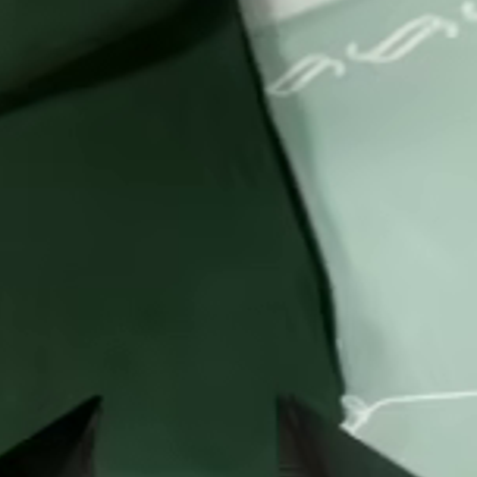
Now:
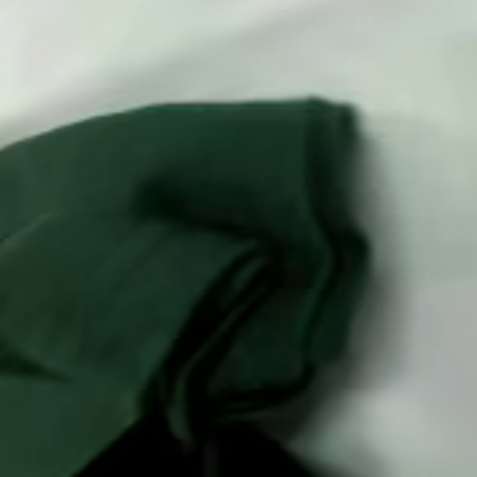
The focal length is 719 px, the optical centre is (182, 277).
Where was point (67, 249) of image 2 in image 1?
out of view
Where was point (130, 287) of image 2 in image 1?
out of view
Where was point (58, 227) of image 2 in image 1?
out of view
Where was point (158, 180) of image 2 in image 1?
out of view
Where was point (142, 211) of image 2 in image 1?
out of view
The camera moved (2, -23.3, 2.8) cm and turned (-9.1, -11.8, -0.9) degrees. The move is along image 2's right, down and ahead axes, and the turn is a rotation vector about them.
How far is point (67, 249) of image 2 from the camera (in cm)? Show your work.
Match in image 1: out of view, so can't triangulate
Estimated depth ~ 19.6 cm
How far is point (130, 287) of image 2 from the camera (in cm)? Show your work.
Match in image 1: out of view, so can't triangulate
Estimated depth ~ 18.6 cm
